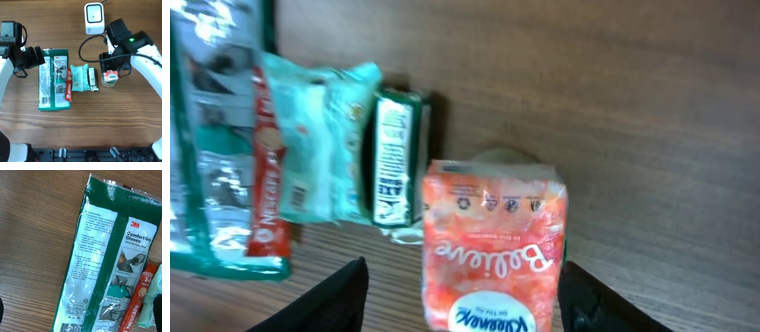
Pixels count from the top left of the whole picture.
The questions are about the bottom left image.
### Tell me how far into the scene the green glove packet at (115, 260) sits, measured from the camera.
A) 165.6 centimetres
B) 86.3 centimetres
C) 23.5 centimetres
D) 45.0 centimetres
C

### Depth to the point at (48, 182), please.
A) 21.7 centimetres
B) 72.5 centimetres
C) 39.7 centimetres
A

### What depth does the camera see the point at (148, 235) at?
A) 83.6 centimetres
B) 23.8 centimetres
C) 44.6 centimetres
D) 12.7 centimetres
B

### Tell me the distance between the camera and the point at (90, 280).
A) 39.5 centimetres
B) 23.7 centimetres
B

